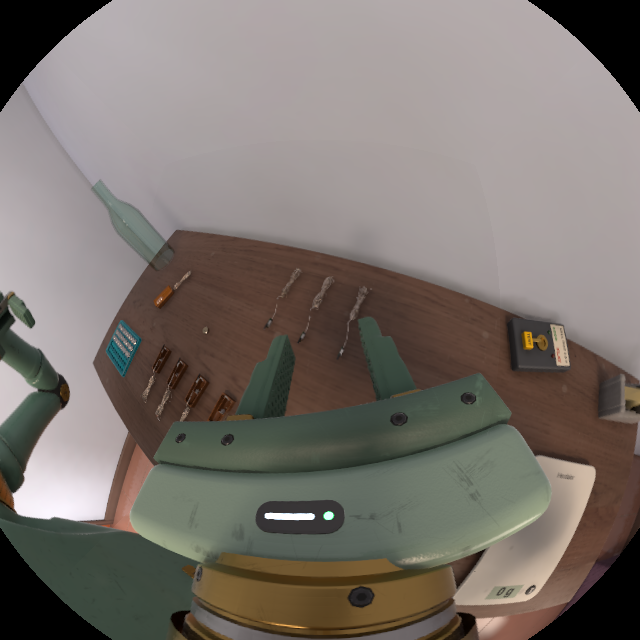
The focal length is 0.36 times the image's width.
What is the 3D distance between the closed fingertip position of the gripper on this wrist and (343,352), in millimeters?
132

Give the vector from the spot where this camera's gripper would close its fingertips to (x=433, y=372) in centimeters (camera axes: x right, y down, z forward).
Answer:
(13.1, 4.9, 9.3)

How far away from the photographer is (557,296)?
0.19 m

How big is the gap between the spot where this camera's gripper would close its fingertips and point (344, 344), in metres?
0.13

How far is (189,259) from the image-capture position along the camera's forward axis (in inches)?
17.48

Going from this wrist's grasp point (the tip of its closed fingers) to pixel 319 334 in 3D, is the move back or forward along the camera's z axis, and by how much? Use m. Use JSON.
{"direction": "forward", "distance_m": 0.147}

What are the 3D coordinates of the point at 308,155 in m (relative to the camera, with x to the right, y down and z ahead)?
(-0.013, -0.193, 0.222)

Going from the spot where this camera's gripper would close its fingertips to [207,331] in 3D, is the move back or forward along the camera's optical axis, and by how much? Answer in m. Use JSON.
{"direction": "forward", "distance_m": 0.183}

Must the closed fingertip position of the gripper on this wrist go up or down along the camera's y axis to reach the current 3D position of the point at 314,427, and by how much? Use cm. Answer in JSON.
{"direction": "down", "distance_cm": 1.7}

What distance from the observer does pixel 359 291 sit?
0.31 metres

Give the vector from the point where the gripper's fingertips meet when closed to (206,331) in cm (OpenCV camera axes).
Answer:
(-18.4, 0.5, 18.2)

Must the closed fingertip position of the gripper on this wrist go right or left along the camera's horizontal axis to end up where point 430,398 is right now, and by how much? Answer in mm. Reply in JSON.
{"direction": "right", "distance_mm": 27}

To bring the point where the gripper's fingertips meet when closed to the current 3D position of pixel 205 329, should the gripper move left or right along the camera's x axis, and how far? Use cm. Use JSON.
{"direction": "left", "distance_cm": 18.7}

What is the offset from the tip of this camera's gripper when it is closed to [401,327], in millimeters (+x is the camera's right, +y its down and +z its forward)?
(100, -3, 127)

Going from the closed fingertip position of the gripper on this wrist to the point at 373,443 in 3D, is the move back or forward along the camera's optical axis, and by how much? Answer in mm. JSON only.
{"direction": "back", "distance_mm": 103}

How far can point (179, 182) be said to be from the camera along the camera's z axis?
0.36 metres

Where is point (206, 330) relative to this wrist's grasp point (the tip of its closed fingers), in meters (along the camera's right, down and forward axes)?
(-0.184, 0.004, 0.183)
